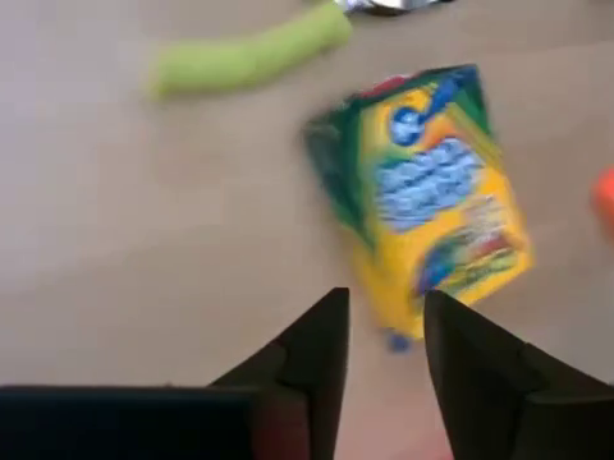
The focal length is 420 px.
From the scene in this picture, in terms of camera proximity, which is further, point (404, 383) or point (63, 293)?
point (404, 383)

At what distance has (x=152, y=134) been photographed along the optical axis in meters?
0.148

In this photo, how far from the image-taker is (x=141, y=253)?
0.501ft

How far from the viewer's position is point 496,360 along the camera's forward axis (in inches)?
2.53

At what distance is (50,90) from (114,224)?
4.5cm

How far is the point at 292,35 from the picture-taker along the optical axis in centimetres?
15.2

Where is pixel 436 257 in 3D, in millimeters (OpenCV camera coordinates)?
(52, 11, 163)

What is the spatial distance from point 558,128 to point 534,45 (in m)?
0.047

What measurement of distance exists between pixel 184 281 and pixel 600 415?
0.142m

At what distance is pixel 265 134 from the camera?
0.161 metres

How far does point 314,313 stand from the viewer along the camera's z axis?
87 mm

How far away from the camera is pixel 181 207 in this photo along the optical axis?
0.155 m

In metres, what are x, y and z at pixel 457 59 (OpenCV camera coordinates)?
(0.069, -0.079, 0.185)

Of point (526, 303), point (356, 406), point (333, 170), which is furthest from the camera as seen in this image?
point (526, 303)

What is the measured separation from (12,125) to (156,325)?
0.079 metres

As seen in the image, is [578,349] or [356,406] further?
[578,349]

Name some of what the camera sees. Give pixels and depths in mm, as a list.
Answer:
- yellow-green implement (247,58): 149 mm

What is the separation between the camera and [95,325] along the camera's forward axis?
0.497ft
